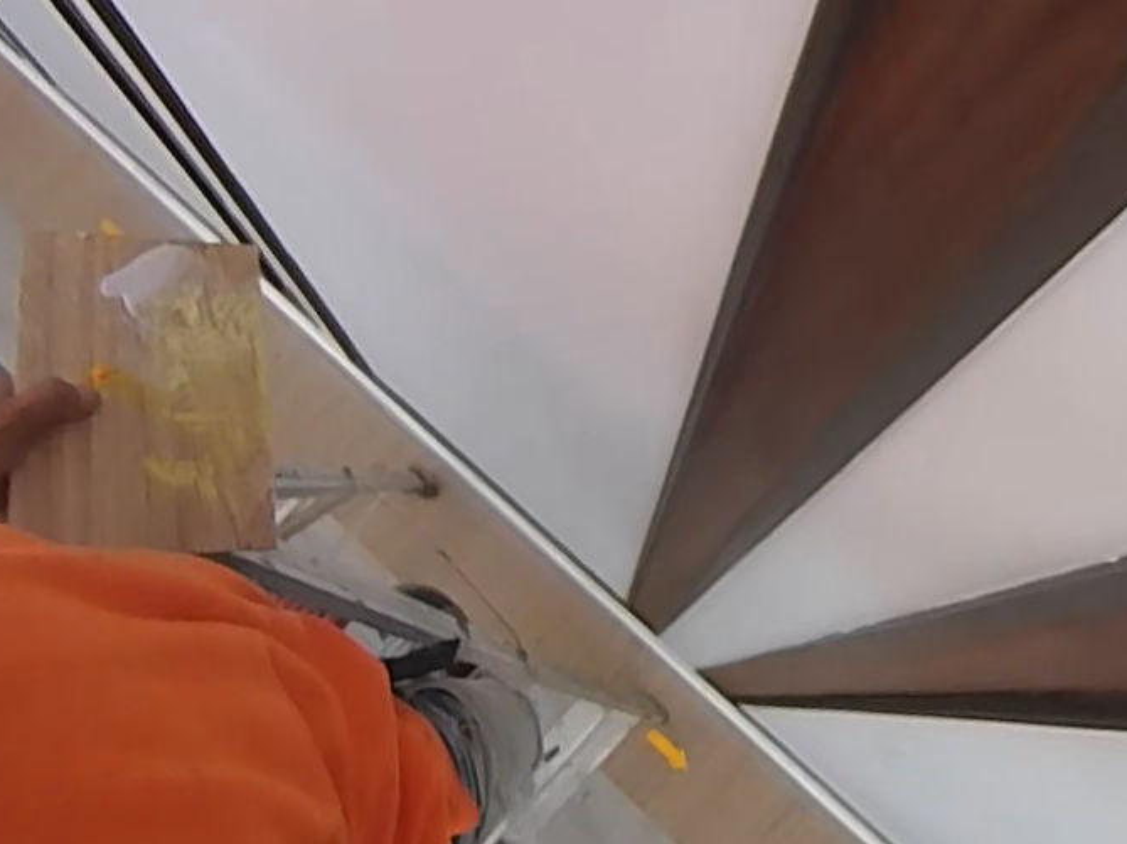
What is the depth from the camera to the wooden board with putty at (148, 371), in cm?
71.0
